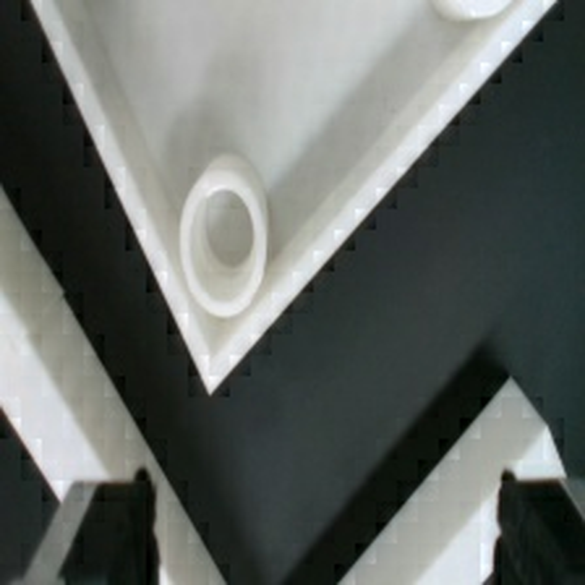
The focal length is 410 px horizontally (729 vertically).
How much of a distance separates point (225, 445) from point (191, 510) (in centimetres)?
2.6

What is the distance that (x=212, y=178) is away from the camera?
0.152 metres

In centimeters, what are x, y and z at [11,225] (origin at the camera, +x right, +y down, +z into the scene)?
(-11.8, -1.4, 17.1)

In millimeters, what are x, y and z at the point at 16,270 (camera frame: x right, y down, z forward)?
(-113, -4, 167)

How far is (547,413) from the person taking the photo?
8.15 inches

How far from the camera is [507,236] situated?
0.627 ft

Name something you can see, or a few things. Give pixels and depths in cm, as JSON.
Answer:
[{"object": "round socket", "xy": [223, 236], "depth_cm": 18.2}, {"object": "square table slab", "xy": [340, 131], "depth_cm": 17.8}]

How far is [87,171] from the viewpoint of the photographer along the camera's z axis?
17.5 centimetres

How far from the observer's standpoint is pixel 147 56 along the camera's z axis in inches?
6.67

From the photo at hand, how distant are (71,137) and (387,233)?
0.452 ft

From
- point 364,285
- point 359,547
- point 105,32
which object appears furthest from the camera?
point 359,547

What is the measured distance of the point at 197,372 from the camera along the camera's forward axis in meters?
0.193

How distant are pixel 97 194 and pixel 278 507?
0.118 meters

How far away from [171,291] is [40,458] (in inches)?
2.70

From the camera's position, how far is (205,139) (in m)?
0.176

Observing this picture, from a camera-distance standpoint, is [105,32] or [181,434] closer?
[105,32]

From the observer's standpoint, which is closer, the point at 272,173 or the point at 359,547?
the point at 272,173

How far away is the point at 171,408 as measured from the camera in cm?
19.6
